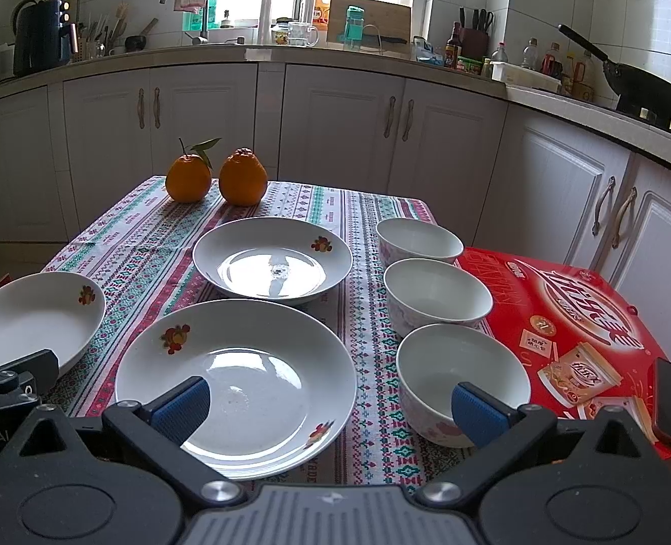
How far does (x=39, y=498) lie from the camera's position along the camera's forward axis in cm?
3.9

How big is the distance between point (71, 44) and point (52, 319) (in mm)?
1339

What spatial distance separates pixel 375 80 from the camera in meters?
1.088

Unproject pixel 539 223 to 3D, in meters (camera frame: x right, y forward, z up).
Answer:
(0.579, 0.955, 0.148)

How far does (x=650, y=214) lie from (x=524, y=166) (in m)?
0.531

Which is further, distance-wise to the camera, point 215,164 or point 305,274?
point 215,164

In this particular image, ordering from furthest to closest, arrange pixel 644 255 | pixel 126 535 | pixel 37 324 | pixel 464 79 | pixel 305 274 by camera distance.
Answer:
pixel 464 79 > pixel 644 255 > pixel 305 274 > pixel 37 324 > pixel 126 535

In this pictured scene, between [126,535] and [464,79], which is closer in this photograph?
[126,535]

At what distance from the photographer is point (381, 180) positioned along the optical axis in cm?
127.5

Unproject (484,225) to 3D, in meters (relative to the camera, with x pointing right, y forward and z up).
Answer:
(0.551, 1.314, 0.178)

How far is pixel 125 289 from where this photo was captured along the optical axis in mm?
382

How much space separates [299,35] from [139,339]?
4.016 ft

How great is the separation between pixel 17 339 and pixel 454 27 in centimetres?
175.9

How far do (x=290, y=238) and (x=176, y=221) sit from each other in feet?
0.621

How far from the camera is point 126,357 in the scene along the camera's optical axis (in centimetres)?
25.5

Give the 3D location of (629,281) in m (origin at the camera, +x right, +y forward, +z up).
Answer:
(0.613, 0.608, -0.007)

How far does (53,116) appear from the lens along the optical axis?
1025mm

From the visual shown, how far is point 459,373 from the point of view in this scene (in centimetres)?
30.3

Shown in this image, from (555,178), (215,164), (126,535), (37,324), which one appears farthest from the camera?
(215,164)

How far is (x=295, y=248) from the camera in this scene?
1.593 ft

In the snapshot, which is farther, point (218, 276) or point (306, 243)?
point (306, 243)

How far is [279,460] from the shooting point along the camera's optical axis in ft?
0.738

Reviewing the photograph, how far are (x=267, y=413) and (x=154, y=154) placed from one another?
119.3cm
